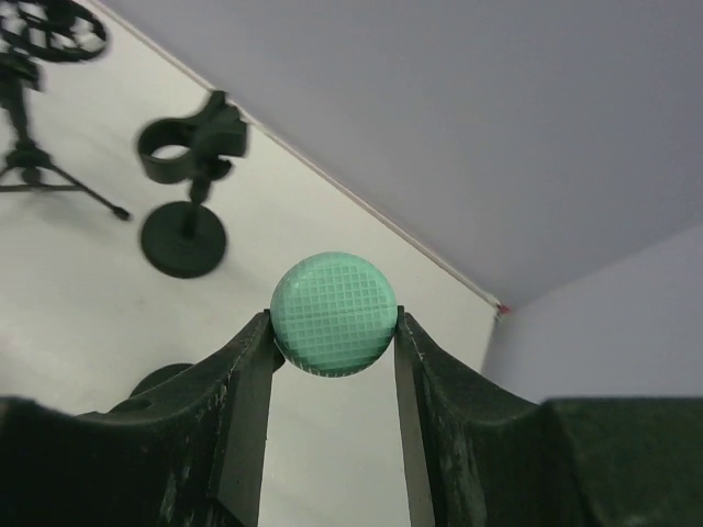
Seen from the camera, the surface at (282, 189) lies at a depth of 680mm.
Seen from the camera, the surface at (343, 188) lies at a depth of 741mm.
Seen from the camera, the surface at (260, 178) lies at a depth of 670mm.
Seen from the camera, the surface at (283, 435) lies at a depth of 522mm.
